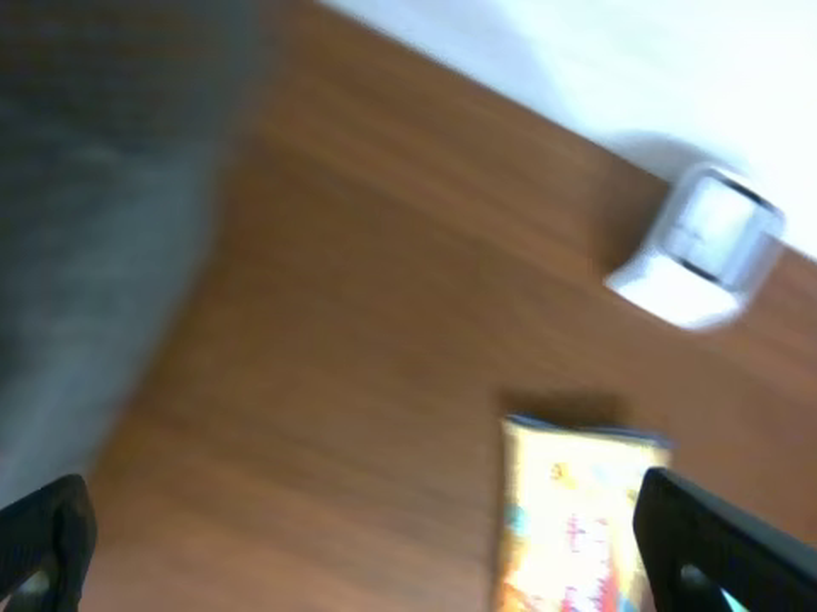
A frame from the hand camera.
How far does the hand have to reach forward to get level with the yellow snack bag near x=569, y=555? 10 in
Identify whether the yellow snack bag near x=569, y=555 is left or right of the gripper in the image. right
